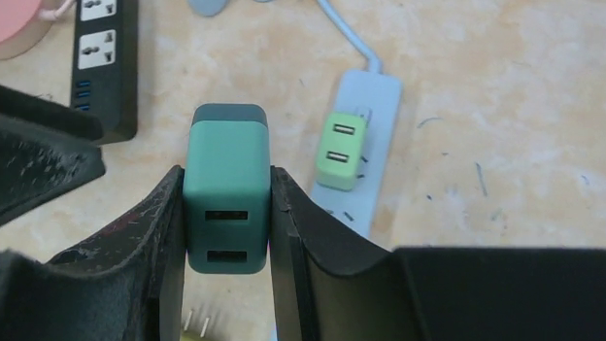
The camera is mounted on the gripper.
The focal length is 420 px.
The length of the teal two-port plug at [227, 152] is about 5.5 centimeters.
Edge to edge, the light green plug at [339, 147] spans 2.5 centimeters.
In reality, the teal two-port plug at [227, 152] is 2.4 centimeters wide.
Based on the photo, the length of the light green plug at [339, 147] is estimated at 4.6 centimeters.
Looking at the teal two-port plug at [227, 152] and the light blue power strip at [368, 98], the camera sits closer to the teal two-port plug.
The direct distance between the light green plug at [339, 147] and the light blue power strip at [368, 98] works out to 7.2 centimeters.
